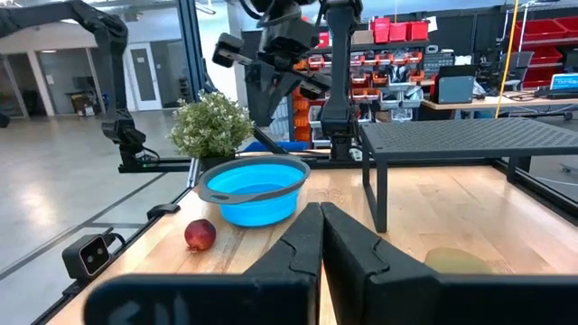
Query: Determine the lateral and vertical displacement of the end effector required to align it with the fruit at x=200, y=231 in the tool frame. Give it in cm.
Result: Left: 14.8 cm / down: 19.7 cm
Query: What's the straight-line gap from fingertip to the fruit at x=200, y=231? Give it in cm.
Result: Around 37.4 cm
